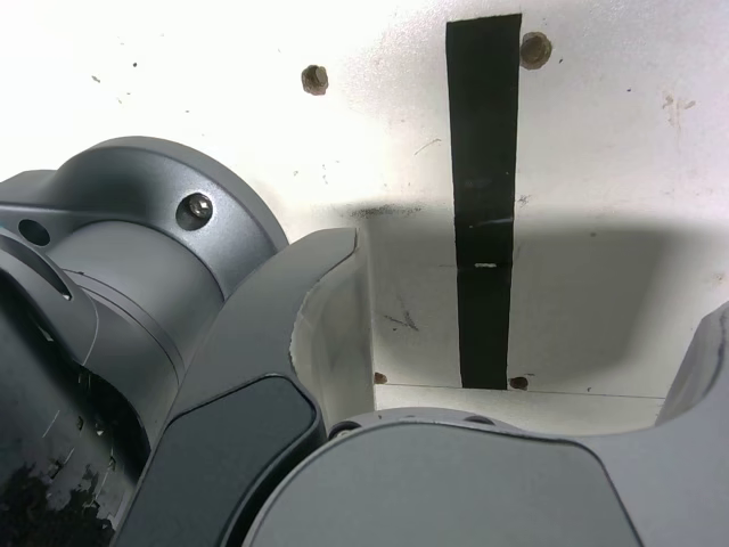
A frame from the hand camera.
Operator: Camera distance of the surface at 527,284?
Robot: 167 mm.
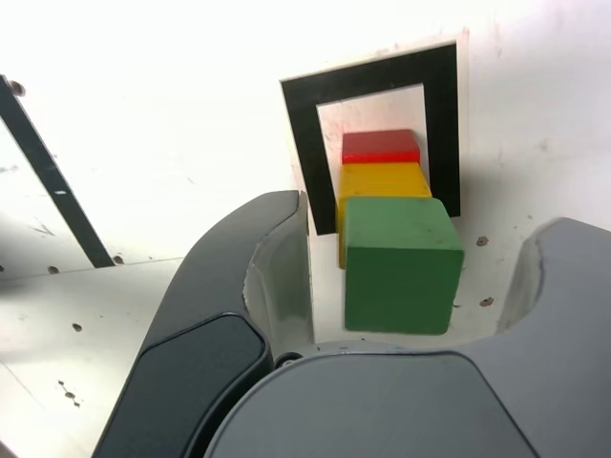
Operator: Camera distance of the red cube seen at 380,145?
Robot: 202 mm.
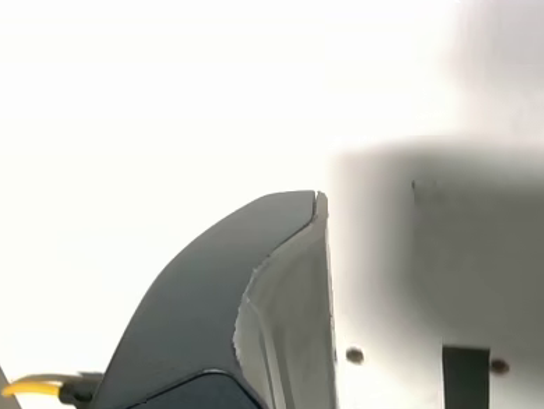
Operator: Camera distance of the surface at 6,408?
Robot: 1794 mm.
